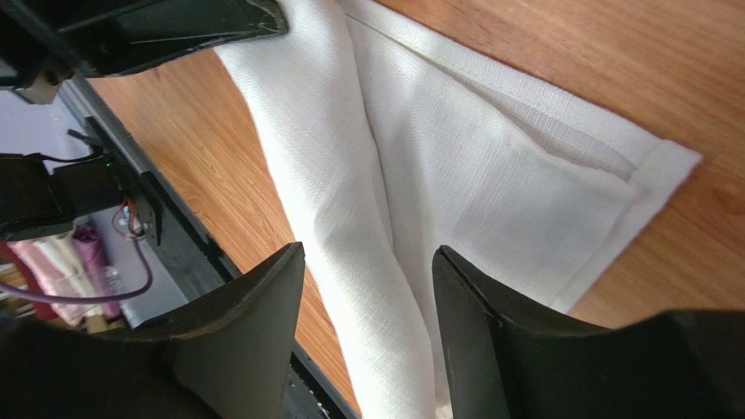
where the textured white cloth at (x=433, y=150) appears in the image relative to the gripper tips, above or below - above
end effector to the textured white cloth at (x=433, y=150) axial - 37 mm
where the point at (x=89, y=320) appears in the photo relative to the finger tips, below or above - below
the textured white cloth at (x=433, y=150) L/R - right
